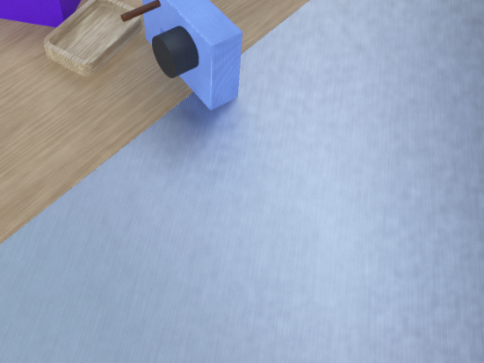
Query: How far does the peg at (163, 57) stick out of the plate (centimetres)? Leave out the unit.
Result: 2.1
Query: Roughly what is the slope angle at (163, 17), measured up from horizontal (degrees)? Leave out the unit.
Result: 90
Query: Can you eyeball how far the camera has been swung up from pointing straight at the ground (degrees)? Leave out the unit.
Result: 34
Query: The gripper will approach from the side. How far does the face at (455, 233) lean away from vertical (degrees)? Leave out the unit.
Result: 90
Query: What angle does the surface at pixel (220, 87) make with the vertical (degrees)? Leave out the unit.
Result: 0
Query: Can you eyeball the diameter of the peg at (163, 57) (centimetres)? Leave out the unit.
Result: 3.5
